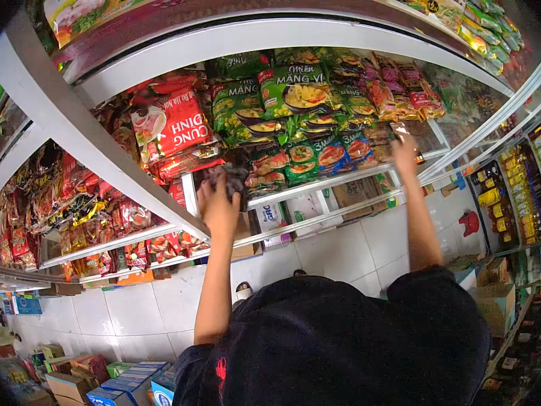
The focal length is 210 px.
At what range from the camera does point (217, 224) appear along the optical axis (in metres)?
0.382

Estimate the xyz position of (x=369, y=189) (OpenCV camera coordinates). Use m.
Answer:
(0.541, -0.075, 1.049)

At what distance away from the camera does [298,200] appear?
3.330ft

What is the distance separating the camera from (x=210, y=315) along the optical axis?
0.326 meters

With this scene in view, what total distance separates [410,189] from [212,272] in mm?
434

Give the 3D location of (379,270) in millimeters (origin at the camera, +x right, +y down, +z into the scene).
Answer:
(759, 464, 1247)

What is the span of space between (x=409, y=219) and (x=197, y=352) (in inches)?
18.35

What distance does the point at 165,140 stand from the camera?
338mm

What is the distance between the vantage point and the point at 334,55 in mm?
369

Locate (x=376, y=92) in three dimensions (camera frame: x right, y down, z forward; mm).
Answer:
(279, -292, 443)

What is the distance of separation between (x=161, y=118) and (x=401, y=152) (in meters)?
0.502

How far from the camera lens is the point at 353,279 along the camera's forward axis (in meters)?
1.237

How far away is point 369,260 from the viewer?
1252mm

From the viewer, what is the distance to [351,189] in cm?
103.3

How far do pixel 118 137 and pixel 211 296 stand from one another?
0.360 metres

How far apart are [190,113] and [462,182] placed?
2095 millimetres

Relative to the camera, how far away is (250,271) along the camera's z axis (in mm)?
1336
